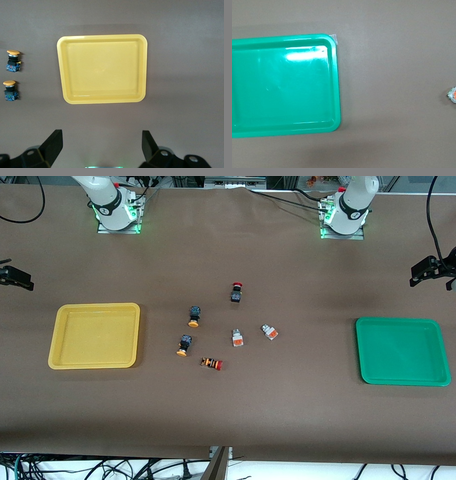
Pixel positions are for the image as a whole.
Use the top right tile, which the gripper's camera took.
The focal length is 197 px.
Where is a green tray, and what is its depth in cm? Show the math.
Location: (274, 84)
Opposite edges: (272, 37), (279, 135)
Apparent size = √((279 − 272)² + (135 − 37)²) = 98 px
True size ≈ 26.1 cm
Depth = focal length × true size ÷ apparent size = 197 × 26.1 ÷ 98 = 52.5 cm
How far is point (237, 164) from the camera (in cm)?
57.9
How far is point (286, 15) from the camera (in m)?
0.528
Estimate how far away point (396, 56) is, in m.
0.544
